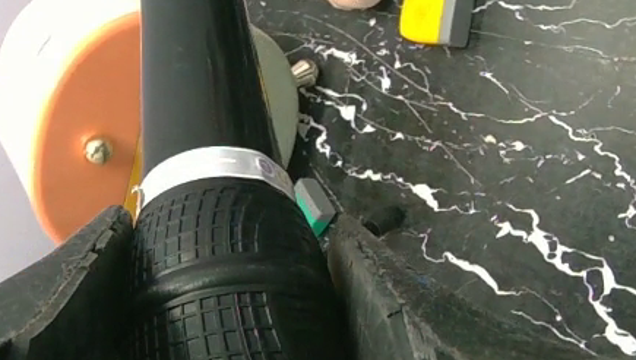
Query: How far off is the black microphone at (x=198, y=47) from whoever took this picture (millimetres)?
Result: 159
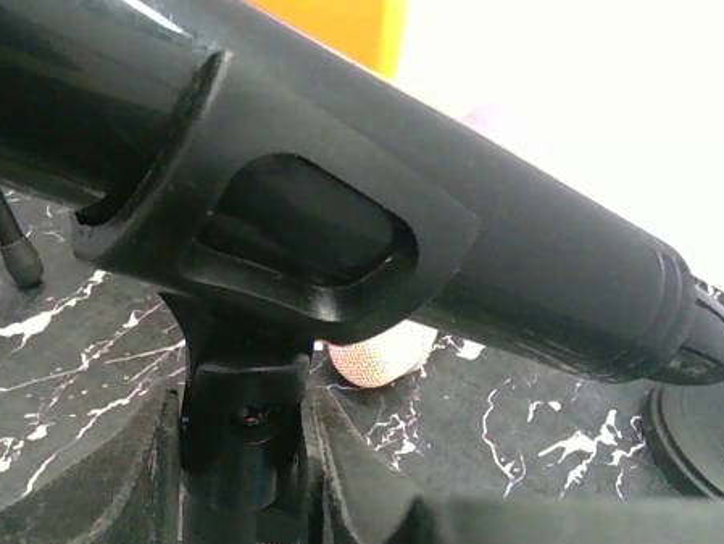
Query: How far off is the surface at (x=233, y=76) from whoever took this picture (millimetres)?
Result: 76
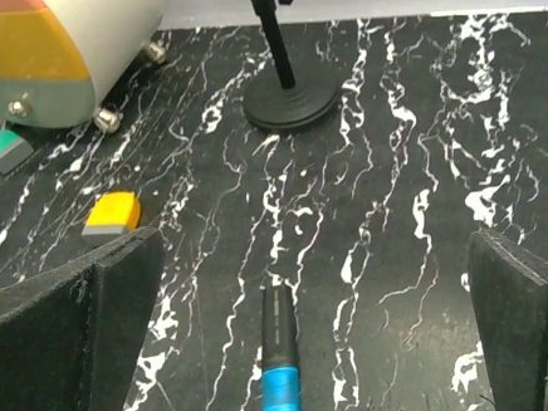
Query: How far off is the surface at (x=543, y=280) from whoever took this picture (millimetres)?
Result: 96
